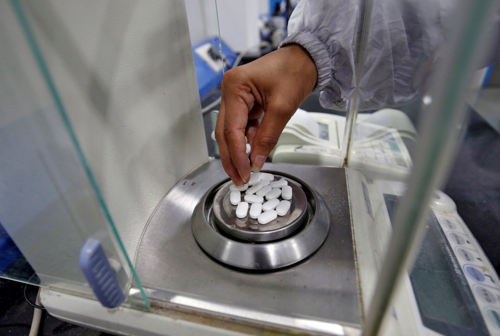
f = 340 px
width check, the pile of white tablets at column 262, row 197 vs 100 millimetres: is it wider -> No
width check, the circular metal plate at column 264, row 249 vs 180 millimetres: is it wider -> No
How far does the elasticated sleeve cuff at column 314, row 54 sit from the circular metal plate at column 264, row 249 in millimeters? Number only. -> 219
